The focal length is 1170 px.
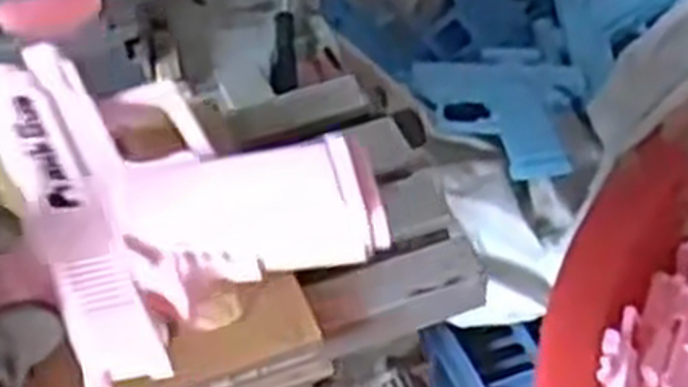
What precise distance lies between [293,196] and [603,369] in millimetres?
372

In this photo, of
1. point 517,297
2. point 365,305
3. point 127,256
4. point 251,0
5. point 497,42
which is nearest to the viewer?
point 127,256

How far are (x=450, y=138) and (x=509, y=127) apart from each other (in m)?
0.044

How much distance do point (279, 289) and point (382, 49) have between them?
0.514 metres

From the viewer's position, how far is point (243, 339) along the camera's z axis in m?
0.383

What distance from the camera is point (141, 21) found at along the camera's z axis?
0.570m

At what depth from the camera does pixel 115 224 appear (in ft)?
1.200

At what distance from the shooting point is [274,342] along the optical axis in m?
0.384

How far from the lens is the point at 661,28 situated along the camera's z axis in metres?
0.819

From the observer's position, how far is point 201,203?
0.371m

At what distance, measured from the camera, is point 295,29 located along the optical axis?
24.09 inches

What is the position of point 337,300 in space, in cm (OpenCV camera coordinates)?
(-0.2, 3.8, 41.2)

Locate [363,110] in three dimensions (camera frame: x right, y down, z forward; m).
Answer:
(0.008, -0.034, 0.481)

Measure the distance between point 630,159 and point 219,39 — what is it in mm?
315

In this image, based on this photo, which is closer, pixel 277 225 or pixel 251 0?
pixel 277 225

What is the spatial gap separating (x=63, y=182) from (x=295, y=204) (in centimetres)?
7.5

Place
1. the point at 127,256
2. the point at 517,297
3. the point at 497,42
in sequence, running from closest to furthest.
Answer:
1. the point at 127,256
2. the point at 517,297
3. the point at 497,42

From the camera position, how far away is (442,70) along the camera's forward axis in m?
0.877

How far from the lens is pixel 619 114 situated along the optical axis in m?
0.838

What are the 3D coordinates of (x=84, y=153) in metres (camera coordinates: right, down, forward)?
(-0.085, -0.013, 0.385)

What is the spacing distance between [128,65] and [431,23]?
0.393 m

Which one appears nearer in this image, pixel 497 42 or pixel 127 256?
pixel 127 256

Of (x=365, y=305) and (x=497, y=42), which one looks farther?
(x=497, y=42)
